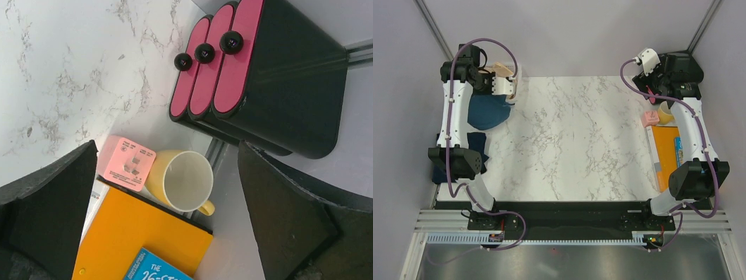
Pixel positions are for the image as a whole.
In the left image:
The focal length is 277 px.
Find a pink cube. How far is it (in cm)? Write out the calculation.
Position in the image: (126, 163)
Opposite edges: (115, 183), (133, 141)
Size in pixels = √((133 − 115)² + (183 − 141)²) = 46 px
Physical size ≈ 6.0 cm
Depth = focal length × physical size / size in pixels = 277 × 6.0 / 46 = 36.1 cm
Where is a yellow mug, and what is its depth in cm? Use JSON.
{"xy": [186, 182], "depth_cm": 41.0}
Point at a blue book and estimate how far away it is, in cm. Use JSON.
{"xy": [157, 268], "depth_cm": 41.6}
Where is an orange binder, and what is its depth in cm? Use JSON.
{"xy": [136, 238], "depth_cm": 41.7}
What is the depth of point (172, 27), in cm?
49.3
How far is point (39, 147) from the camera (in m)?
0.38
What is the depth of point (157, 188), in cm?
36.6
